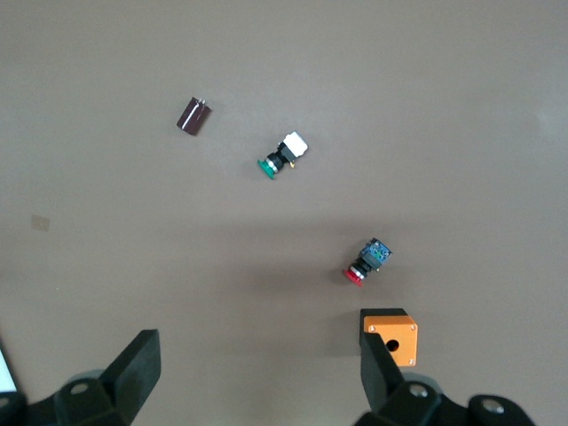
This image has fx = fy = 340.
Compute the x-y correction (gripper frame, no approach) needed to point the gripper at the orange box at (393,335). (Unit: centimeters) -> Right by 18.4 cm, down by 17.5 cm.
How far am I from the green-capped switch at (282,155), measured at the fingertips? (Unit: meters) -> 0.399 m.
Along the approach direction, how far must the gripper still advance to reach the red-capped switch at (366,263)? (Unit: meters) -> 0.391 m.
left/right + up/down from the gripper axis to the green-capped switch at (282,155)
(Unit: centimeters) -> Right by 0.9 cm, up by 10.7 cm.
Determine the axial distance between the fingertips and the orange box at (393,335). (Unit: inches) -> 14.1 in.
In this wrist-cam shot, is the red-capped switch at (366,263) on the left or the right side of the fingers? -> Right.
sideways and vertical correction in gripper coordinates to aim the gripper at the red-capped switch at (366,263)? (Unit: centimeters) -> Right by 14.5 cm, down by 6.6 cm.
